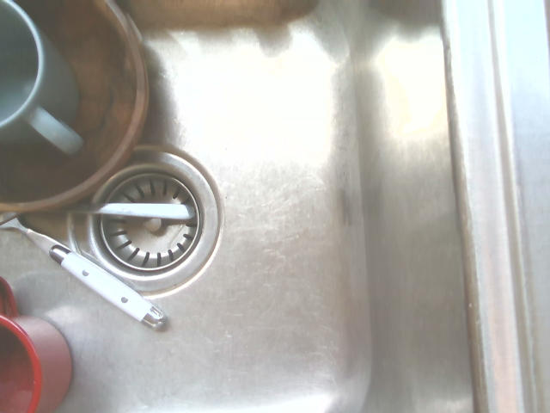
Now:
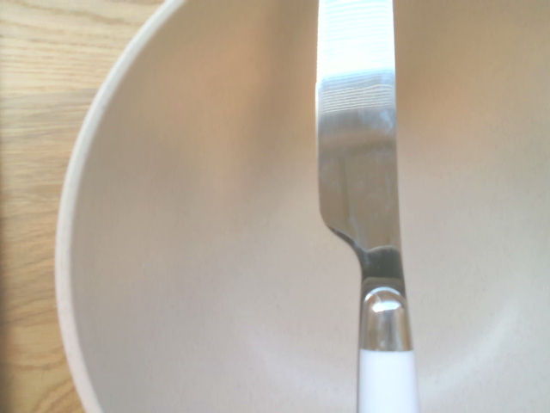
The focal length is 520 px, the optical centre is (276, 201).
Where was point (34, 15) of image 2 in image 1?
out of view
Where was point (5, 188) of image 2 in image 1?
out of view
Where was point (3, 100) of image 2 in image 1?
out of view
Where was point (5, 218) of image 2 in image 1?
out of view
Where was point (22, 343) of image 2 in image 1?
out of view
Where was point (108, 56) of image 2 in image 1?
out of view
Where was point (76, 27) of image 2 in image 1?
out of view
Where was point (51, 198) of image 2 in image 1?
out of view
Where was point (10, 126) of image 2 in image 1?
out of view
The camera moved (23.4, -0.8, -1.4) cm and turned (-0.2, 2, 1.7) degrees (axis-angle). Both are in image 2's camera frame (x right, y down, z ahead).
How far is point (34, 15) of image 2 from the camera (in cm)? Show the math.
Same point in image 1: out of view, so can't triangulate
Depth ≈ 23.1 cm
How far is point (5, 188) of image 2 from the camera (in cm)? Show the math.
Same point in image 1: out of view, so can't triangulate
Depth ≈ 22.6 cm
